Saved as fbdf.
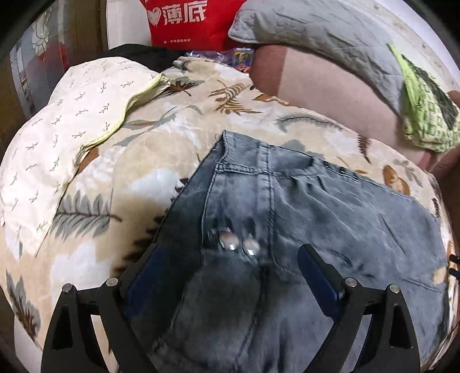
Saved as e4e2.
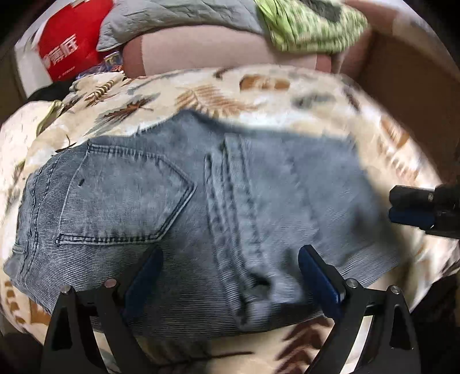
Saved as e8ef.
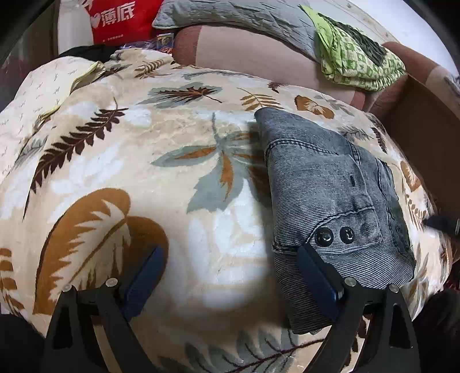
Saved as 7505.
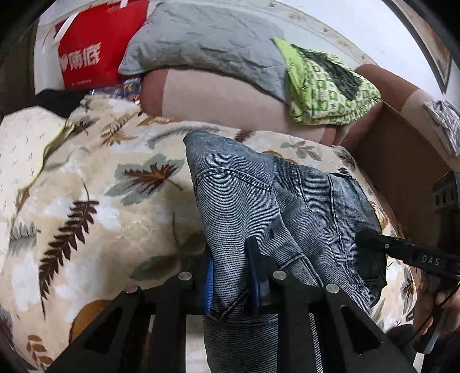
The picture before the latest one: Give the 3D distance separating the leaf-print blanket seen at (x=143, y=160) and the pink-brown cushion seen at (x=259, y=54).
~549 millimetres

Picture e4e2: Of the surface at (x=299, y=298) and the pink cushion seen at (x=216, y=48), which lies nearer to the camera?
The nearer one is the surface at (x=299, y=298).

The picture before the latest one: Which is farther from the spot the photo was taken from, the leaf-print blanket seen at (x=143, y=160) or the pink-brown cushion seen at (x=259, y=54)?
The pink-brown cushion is more distant.

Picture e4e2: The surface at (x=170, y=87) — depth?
The camera is 327 millimetres from the surface at (x=170, y=87).

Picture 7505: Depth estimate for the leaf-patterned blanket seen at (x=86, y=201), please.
About 237 millimetres.

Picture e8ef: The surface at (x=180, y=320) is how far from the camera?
I'd estimate 94 millimetres.

